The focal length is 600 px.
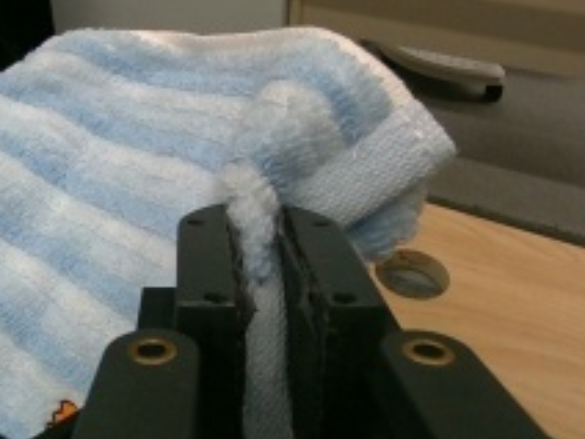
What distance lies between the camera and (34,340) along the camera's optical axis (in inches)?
4.69

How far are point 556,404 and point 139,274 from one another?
303mm

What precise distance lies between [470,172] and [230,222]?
1.550m

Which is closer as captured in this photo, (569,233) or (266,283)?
(266,283)

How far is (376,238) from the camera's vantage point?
14.2cm

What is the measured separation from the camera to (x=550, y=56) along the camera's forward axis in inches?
51.50

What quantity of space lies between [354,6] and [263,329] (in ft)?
4.608

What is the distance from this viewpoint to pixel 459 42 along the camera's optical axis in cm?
136.2

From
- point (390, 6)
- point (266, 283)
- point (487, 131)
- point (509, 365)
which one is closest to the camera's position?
point (266, 283)

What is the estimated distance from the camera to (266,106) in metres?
0.133

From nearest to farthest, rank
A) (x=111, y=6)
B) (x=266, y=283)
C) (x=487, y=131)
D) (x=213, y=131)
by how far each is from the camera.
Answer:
1. (x=266, y=283)
2. (x=213, y=131)
3. (x=111, y=6)
4. (x=487, y=131)

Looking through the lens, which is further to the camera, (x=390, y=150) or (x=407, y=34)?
(x=407, y=34)

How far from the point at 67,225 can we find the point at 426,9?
1323 mm

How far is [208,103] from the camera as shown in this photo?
0.166 m

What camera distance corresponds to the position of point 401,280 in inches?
16.71

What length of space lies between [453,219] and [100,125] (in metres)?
0.359

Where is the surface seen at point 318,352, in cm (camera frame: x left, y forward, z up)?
(-0.3, 7.9, -1.7)

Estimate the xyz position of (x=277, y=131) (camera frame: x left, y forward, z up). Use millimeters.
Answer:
(3, 125, 18)

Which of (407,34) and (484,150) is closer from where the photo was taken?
(407,34)

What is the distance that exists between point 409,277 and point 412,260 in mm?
18

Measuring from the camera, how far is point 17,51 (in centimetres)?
147.3

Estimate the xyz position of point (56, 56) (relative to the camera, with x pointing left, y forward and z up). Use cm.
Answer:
(7.3, 17.7, 5.1)

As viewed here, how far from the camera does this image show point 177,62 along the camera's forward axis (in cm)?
17.7
